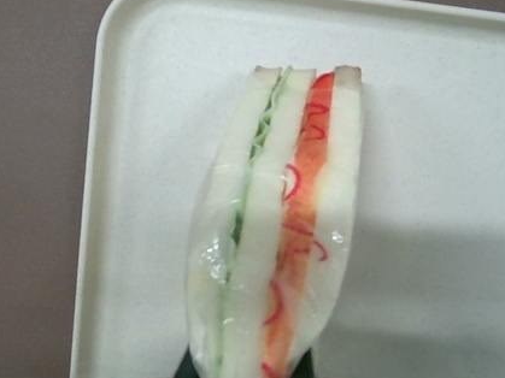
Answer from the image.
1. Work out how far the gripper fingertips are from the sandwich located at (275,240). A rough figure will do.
I'd put it at 2 inches.
